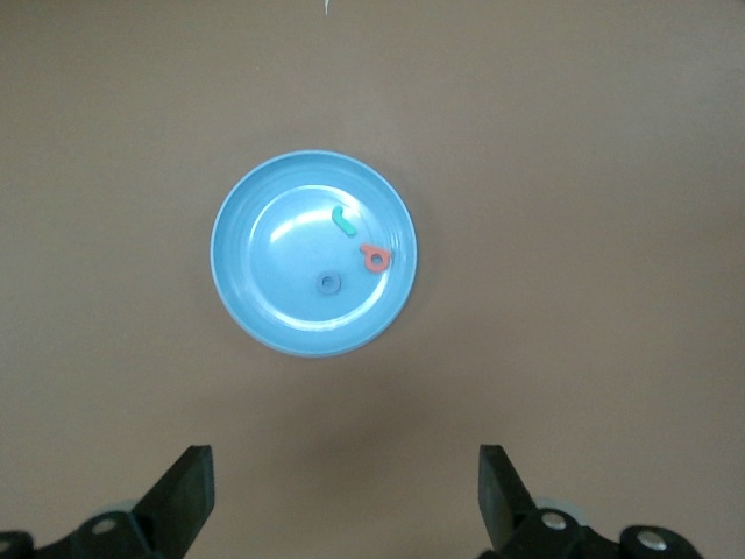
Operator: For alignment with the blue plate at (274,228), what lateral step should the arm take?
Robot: For the blue plate at (274,228): 9.2 centimetres to the left.
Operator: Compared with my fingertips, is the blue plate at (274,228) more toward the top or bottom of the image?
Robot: The blue plate at (274,228) is nearer the top of the image than the fingertips.
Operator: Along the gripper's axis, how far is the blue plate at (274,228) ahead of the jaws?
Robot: About 29.7 centimetres, forward only.
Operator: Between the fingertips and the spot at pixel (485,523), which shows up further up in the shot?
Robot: In the shot, the fingertips appear further up.
